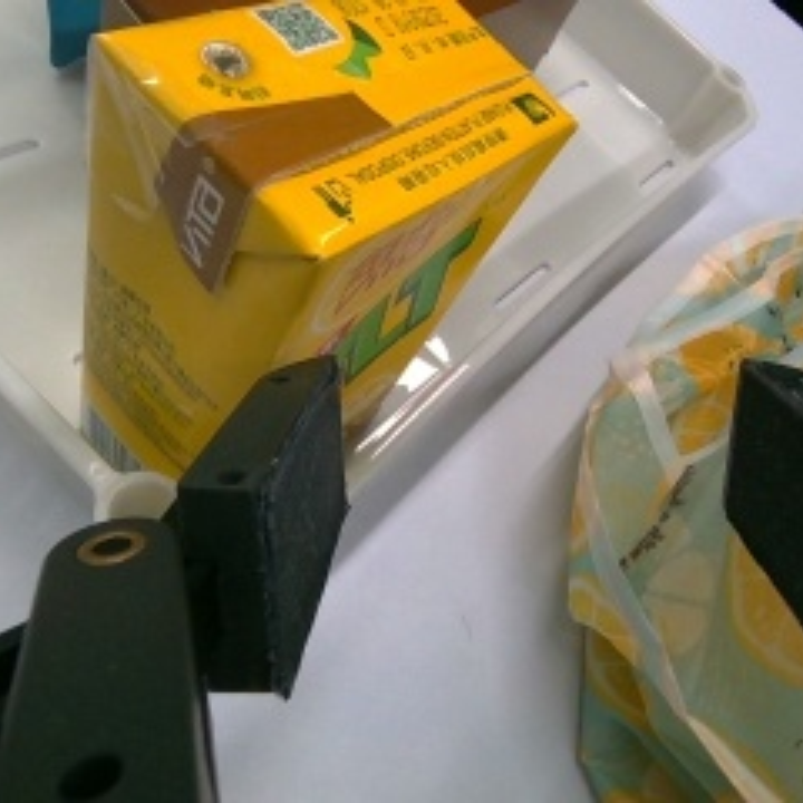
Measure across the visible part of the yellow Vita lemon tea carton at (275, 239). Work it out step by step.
Actual size ≈ 7.2 cm
Edges: (88, 239), (493, 239)
Size in the image = 493 - 88 = 405 px
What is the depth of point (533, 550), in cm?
20.8
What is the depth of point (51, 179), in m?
0.200
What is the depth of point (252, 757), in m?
0.154
